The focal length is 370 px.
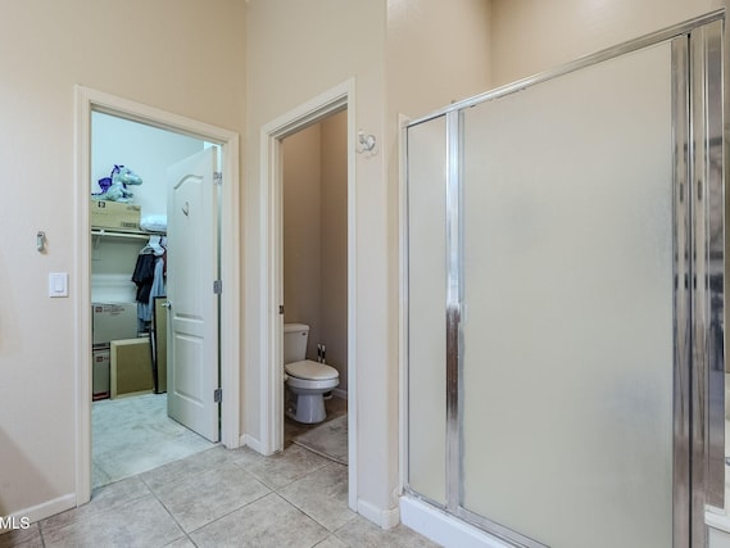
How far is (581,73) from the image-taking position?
1303mm

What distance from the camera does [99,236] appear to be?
3740 mm

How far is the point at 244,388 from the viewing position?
2.56 meters

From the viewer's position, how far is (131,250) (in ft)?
13.4

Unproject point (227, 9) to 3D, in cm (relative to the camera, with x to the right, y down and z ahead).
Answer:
(-93, -179, 248)

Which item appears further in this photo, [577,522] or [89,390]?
[89,390]

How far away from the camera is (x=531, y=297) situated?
4.67ft

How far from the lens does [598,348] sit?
1.27 m

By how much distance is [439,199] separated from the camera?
66.6 inches

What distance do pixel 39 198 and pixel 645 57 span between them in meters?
2.54

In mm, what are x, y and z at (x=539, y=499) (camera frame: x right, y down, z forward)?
(635, 827, 1399)

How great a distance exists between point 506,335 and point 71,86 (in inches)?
94.9

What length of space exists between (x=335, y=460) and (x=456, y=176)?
1.87 m

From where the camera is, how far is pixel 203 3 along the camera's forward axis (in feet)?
7.74

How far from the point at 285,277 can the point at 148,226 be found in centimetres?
168

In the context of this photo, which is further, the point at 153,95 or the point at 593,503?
the point at 153,95

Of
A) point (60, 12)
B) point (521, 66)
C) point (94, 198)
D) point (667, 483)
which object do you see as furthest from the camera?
point (94, 198)

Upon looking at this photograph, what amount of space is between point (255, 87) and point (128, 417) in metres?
2.78

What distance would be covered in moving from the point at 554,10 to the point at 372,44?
54.0 inches

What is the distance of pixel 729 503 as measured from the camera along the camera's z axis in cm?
111

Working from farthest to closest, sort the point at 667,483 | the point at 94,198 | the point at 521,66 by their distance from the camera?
the point at 94,198, the point at 521,66, the point at 667,483

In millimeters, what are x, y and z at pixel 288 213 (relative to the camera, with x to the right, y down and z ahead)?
(-738, -573, 3511)

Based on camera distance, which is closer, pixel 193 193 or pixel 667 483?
pixel 667 483
